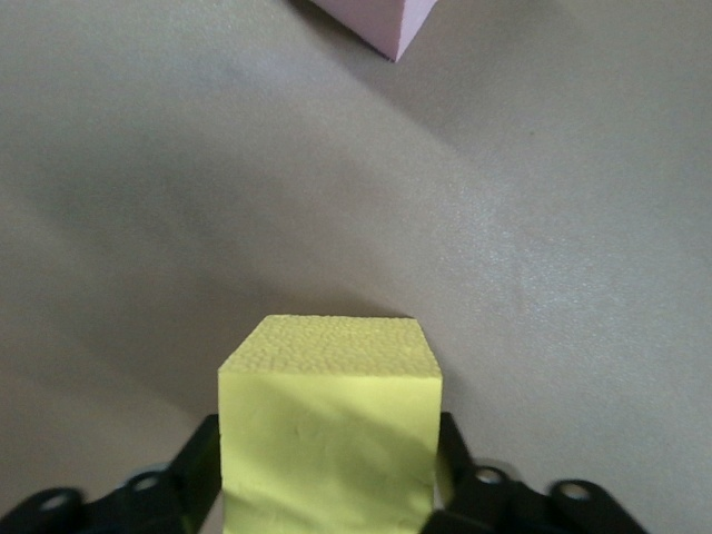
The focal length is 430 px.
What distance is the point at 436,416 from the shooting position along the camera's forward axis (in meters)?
0.112

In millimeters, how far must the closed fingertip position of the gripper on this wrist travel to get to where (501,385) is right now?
70

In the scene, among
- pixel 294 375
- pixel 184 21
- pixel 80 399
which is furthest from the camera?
pixel 80 399

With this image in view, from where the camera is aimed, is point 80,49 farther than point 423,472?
Yes

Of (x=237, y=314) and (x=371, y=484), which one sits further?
(x=237, y=314)

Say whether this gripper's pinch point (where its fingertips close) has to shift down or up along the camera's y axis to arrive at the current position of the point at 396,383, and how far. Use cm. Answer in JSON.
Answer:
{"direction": "up", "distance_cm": 3.1}

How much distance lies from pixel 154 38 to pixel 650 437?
24.8 cm

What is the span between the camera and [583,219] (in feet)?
0.537

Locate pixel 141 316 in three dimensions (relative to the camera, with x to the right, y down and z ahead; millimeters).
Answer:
(-86, 19, 170)

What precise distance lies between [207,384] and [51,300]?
7.0 cm

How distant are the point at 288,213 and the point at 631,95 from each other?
13.5 centimetres

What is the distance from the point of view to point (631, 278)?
0.167m

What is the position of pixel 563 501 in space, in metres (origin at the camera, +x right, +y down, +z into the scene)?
(0.047, 0.054, 0.098)

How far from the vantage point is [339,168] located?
0.533ft

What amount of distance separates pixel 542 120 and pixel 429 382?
0.110 metres

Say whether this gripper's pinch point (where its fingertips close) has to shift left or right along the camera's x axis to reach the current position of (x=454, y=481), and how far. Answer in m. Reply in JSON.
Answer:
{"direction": "right", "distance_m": 0.037}

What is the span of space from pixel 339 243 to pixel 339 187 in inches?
0.83

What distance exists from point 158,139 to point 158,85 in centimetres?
1.9

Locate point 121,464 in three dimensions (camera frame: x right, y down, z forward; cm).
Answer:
(-10.0, 8.2, 17.9)

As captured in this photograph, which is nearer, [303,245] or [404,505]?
[404,505]

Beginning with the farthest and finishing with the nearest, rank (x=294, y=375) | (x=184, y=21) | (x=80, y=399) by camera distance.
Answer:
(x=80, y=399), (x=184, y=21), (x=294, y=375)

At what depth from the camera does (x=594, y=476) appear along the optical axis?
17.7 centimetres

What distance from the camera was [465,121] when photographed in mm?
160

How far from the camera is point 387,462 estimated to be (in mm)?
113

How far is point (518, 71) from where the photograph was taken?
157 mm

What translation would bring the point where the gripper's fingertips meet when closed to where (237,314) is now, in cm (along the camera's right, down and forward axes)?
(-3.7, -4.2, 0.6)

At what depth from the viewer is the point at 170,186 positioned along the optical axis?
163 mm
